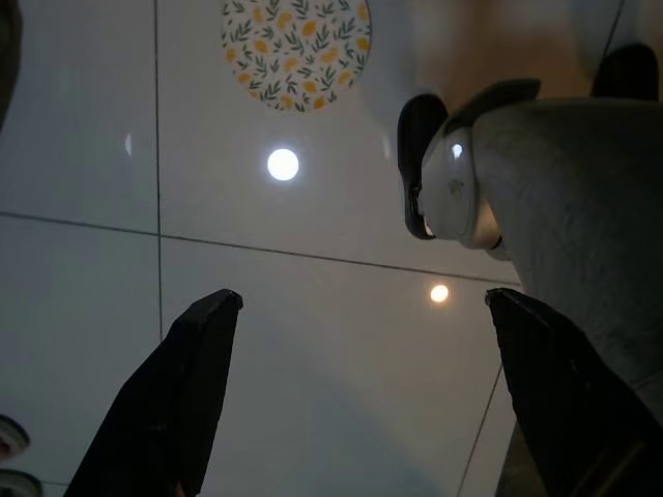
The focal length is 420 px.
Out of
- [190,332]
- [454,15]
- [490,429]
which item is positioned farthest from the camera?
[490,429]

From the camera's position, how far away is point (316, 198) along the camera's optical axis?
63.1cm

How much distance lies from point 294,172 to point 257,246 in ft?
0.434

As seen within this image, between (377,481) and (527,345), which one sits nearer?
(527,345)

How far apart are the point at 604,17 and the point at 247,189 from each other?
525mm

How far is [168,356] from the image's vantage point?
76 mm

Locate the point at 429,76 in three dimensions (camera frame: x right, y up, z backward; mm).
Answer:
(126, 228, -568)

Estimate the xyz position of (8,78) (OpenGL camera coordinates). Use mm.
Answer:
(-458, 234, -589)

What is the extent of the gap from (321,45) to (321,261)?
1.016 ft

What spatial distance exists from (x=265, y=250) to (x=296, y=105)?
22.3 cm

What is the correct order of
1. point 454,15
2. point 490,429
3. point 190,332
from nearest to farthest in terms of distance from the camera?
point 190,332 < point 454,15 < point 490,429

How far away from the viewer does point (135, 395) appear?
0.069m

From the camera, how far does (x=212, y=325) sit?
8.8 centimetres

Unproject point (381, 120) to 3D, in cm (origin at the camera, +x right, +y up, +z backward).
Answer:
(6.4, 17.4, -59.0)

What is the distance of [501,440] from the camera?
0.787 meters

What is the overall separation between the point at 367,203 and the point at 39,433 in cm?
76.8

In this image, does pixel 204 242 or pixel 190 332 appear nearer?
pixel 190 332

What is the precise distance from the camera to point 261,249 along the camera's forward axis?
0.661 m

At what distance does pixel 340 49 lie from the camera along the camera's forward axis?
0.560 metres

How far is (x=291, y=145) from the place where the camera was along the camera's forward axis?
0.605 metres

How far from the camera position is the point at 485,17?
540mm

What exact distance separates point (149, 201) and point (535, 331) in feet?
2.128

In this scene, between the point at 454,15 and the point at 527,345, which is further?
the point at 454,15
